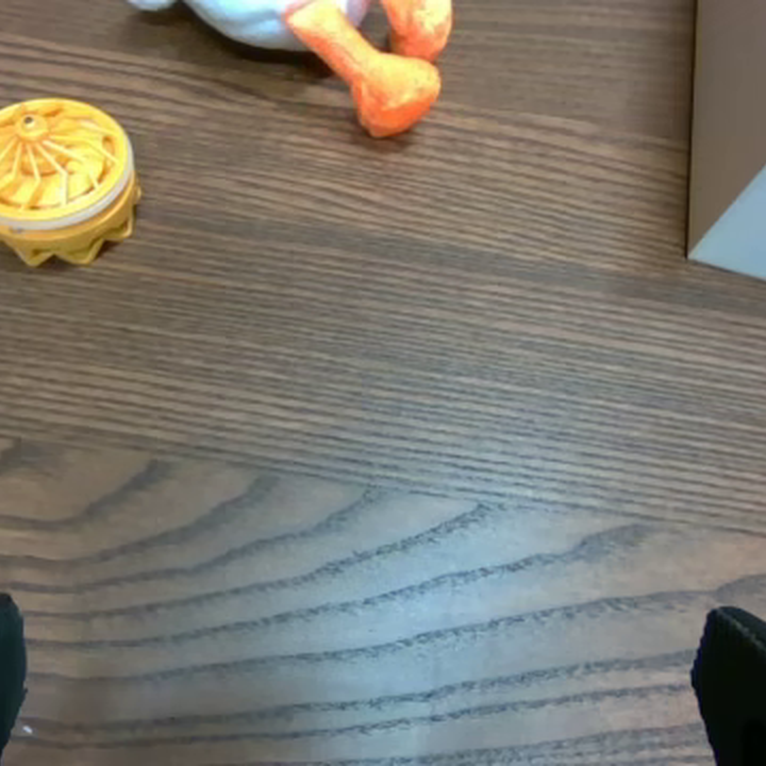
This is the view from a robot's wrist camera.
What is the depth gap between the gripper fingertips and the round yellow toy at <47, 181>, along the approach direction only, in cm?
about 13.6 cm
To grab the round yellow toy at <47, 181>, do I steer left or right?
left
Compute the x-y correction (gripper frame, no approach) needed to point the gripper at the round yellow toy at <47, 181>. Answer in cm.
9.3 cm to the left / 3.7 cm up
